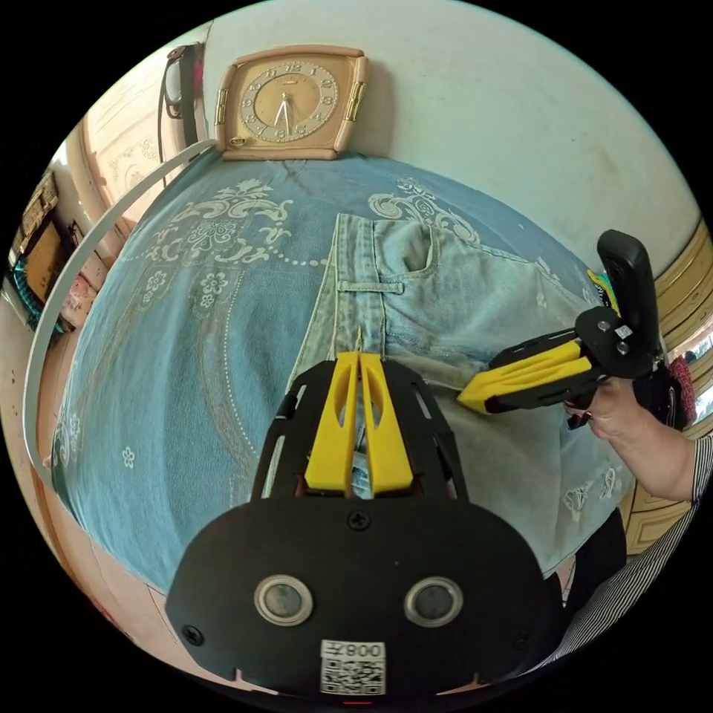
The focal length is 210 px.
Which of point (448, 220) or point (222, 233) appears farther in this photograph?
point (448, 220)

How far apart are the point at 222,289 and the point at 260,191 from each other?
1.397 feet

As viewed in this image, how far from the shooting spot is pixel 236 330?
1.097 feet

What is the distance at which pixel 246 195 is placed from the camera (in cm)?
48.3

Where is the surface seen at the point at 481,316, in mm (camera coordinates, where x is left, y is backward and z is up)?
(-269, -406, 101)

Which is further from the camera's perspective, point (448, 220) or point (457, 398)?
point (448, 220)

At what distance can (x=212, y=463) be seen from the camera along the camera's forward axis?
0.824ft

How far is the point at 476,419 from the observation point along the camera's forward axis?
0.306 m

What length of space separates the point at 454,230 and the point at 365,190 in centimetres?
33.1

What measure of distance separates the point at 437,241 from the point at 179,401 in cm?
64.5

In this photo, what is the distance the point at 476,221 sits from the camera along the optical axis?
0.634m

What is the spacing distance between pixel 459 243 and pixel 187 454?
0.764 meters

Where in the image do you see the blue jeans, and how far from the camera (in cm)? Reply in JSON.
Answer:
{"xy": [445, 297], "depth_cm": 39.6}

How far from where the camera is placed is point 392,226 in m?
0.444

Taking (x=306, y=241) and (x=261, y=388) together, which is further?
(x=306, y=241)

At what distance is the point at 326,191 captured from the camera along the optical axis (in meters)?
0.531

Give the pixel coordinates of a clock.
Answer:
[290,100]

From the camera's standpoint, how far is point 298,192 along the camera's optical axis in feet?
1.684

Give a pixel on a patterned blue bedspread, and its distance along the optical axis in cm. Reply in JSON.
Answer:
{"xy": [186, 312], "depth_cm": 32.5}

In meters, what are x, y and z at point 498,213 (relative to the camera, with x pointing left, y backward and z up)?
(-0.692, -0.735, 0.738)
